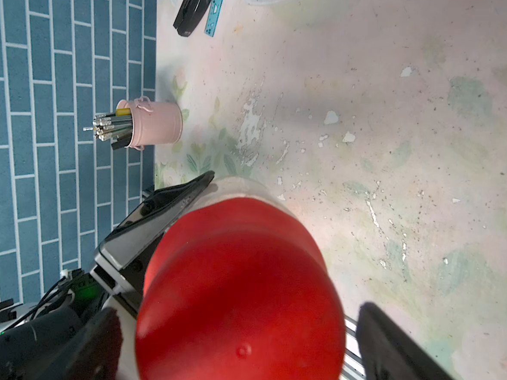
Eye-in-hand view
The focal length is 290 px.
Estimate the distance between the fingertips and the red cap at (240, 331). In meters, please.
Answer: 0.012 m.
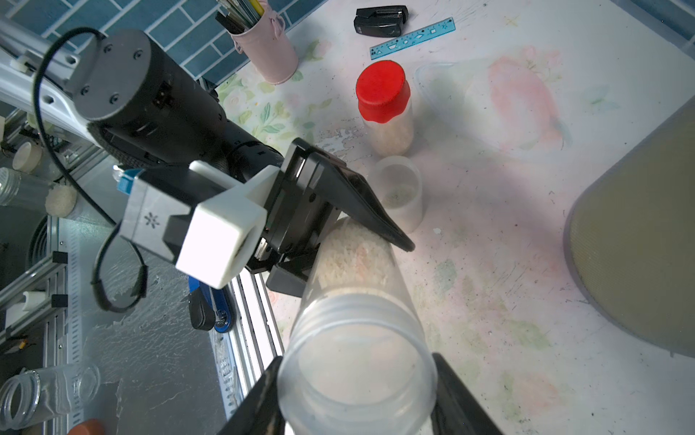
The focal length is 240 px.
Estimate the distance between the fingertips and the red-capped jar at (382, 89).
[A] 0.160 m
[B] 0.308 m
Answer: [B] 0.308 m
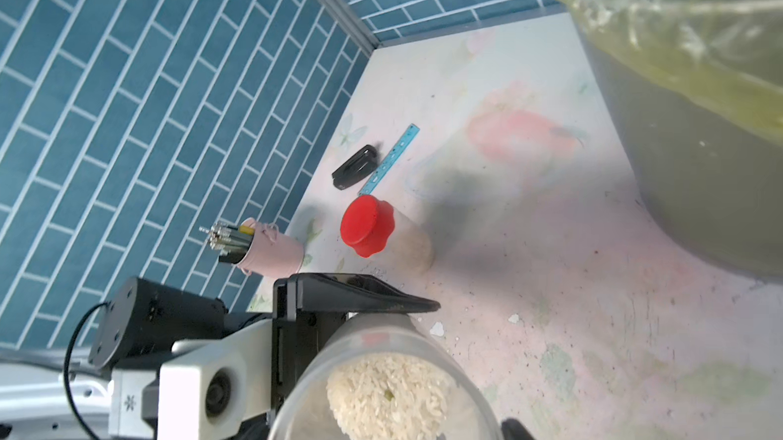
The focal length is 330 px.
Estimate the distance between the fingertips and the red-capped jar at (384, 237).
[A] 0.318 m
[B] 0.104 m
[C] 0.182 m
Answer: [A] 0.318 m
